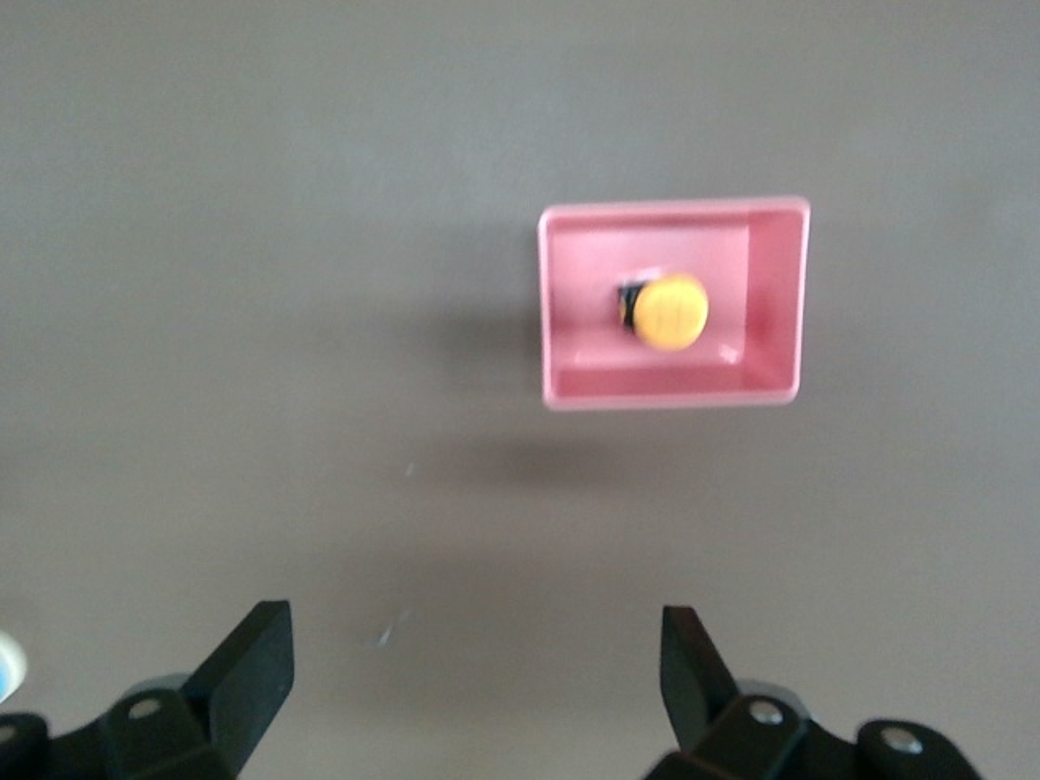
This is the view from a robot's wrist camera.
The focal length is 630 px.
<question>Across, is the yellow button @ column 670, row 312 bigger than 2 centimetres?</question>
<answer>Yes</answer>
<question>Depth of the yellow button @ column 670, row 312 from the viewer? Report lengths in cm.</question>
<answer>About 33.1 centimetres from the camera.</answer>
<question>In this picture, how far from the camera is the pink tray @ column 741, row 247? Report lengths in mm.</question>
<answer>Depth: 405 millimetres.</answer>
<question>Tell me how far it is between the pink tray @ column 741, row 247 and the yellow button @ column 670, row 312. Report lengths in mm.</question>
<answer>Looks like 110 millimetres.</answer>
